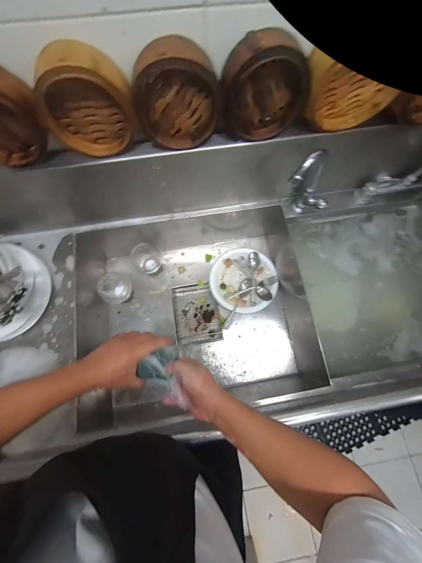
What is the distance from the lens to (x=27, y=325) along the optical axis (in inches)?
21.69

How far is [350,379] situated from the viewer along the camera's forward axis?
55.3 cm

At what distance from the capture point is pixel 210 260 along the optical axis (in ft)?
2.784

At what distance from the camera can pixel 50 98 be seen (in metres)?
0.343

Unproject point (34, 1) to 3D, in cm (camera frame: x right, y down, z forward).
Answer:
(-35.5, -56.3, 45.5)

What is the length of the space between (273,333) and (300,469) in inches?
18.86

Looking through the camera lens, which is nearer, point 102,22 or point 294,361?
point 102,22

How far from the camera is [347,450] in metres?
1.248

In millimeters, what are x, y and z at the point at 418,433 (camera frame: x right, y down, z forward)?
(1158, 847, 1261)

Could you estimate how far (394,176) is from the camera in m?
0.636

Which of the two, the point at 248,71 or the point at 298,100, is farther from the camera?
the point at 298,100

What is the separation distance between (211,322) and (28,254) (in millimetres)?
577

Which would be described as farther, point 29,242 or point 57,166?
point 29,242

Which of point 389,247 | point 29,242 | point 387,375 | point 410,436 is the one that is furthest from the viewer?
point 410,436

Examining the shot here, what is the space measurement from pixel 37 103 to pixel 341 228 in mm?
775

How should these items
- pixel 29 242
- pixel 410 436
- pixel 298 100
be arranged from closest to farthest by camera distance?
pixel 298 100, pixel 29 242, pixel 410 436

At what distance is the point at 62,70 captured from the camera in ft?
1.032

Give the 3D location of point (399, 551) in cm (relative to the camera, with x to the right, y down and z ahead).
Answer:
(17.2, 24.6, 20.6)

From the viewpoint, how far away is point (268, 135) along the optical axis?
0.449 metres

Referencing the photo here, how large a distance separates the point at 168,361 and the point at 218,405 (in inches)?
4.87

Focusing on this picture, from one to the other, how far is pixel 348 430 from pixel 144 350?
4.604 feet

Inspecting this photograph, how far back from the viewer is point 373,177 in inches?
25.61

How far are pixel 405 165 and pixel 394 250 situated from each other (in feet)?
0.808
